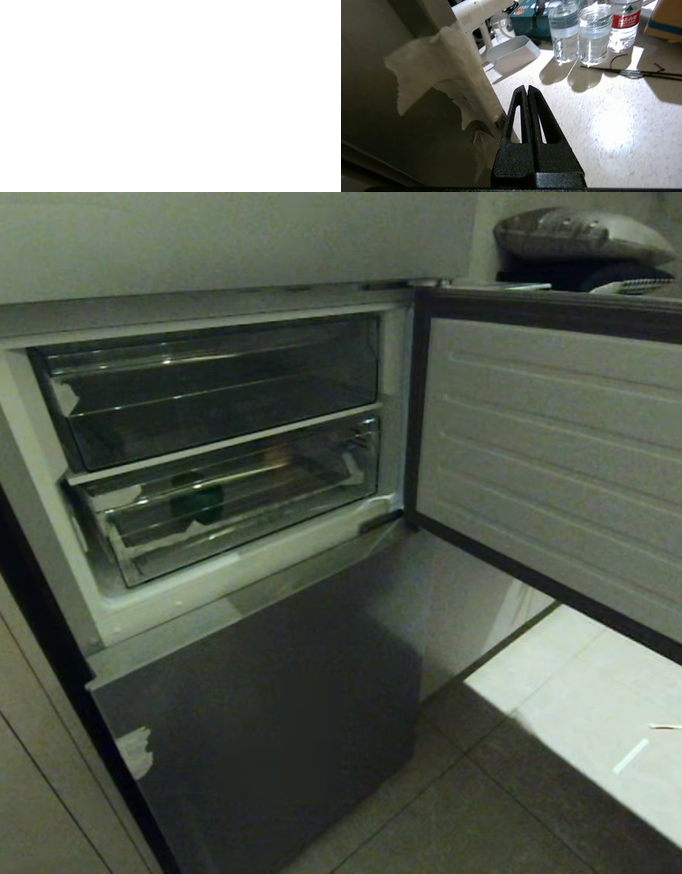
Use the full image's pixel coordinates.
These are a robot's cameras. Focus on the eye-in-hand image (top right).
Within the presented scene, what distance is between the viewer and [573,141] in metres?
0.317

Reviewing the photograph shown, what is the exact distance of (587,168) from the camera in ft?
0.916

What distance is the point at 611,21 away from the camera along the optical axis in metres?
0.387

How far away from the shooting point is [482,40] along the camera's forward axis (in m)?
0.606

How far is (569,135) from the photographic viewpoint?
329 mm
